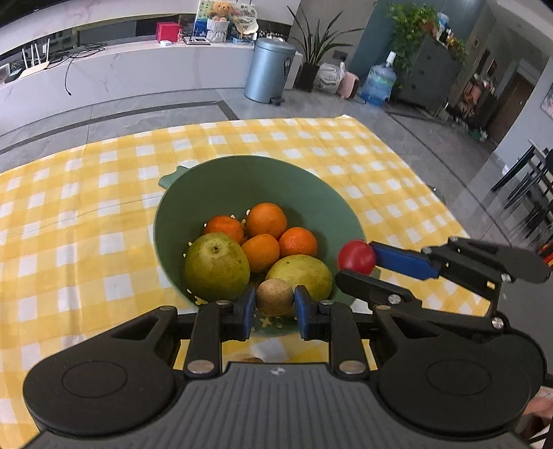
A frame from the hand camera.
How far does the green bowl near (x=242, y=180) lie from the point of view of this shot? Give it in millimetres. 287 millimetres.
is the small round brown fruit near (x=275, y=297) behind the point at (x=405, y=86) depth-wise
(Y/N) N.
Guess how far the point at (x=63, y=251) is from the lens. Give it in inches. 9 inches.
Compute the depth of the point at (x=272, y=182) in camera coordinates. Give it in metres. 0.30 metres.
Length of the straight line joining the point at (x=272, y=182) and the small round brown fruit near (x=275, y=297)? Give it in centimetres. 19 centimetres.
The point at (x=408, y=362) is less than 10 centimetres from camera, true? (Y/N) Y.
